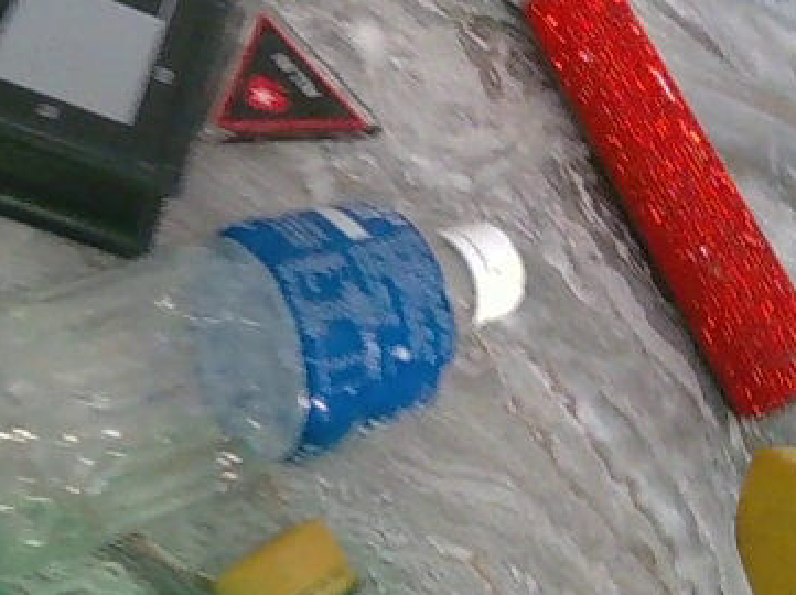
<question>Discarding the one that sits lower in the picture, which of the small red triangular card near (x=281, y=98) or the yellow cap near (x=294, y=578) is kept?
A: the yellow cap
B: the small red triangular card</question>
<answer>B</answer>
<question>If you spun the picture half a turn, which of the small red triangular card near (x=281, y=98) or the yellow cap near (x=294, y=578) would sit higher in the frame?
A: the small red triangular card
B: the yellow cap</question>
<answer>B</answer>
